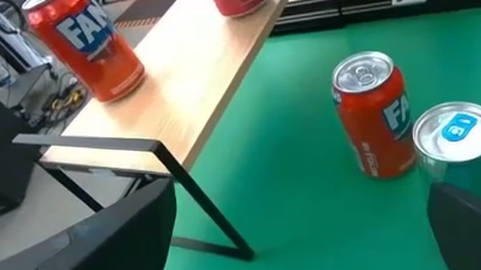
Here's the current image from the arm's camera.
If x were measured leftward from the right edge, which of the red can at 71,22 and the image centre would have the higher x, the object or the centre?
the object

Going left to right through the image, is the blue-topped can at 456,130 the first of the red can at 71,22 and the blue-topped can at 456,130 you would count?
no

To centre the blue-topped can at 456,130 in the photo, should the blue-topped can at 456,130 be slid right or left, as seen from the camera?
left

